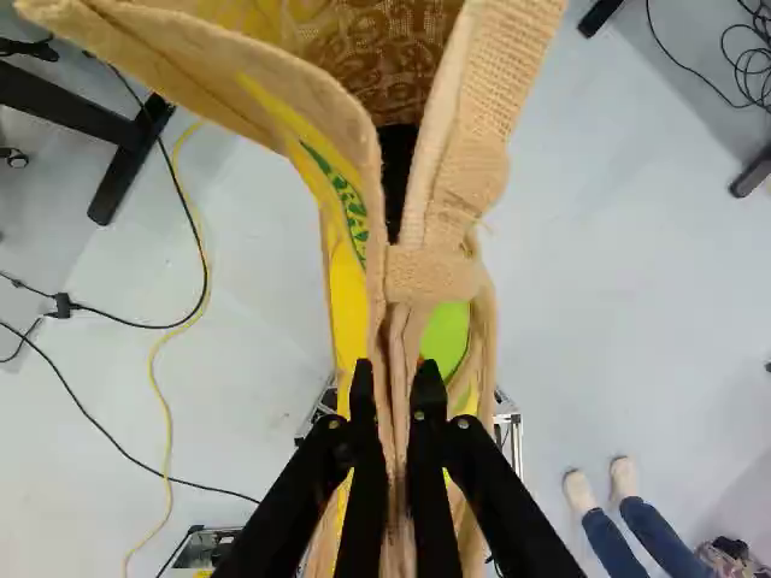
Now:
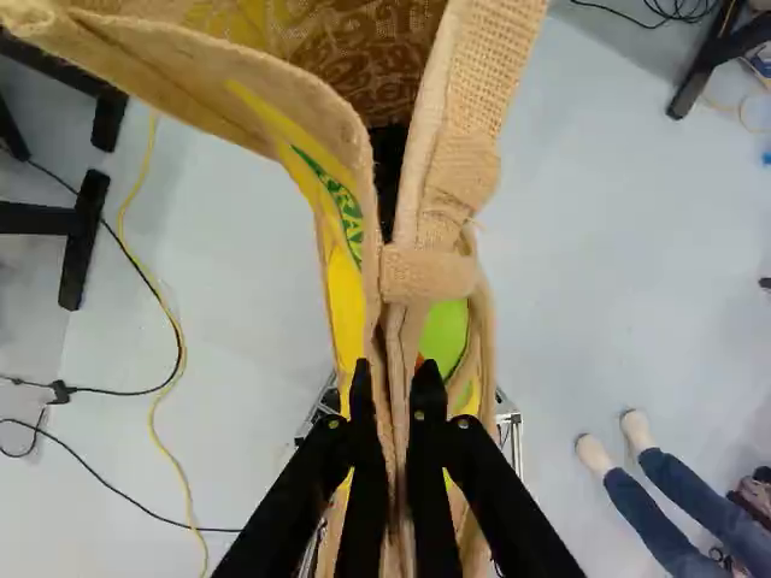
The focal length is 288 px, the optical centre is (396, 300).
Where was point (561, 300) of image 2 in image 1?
[588, 338]
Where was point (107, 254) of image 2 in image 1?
[154, 178]
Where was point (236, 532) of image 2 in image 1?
[208, 490]
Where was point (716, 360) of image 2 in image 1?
[710, 429]
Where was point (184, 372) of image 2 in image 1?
[201, 318]
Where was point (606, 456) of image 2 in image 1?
[590, 495]
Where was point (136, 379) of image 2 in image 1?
[148, 312]
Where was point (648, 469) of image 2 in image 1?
[628, 515]
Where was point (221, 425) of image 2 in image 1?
[223, 380]
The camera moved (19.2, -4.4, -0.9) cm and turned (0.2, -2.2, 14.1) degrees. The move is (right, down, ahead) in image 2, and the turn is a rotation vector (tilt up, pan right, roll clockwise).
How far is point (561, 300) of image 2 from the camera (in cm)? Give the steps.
Same point in image 1: (588, 338)
Lens distortion: small
Without the rotation = (588, 338) rotated by (-0.2, 2.2, -14.1) degrees = (608, 289)
Parallax in x = 608 - 561 = 47 px
Pixels from centre = 608 - 396 = 212 px
Depth = (focal length * move right - pixels from centre * move ahead) / parallax = (288 * 19.2 - 212 * (-0.9)) / 47 = (5529.6 - (-190.8)) / 47 = 5720.4 / 47 = 121.7 cm
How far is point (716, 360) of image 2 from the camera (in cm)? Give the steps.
Same point in image 1: (710, 429)
Lens distortion: too large to triangulate
Depth by eye ~ 122.5 cm
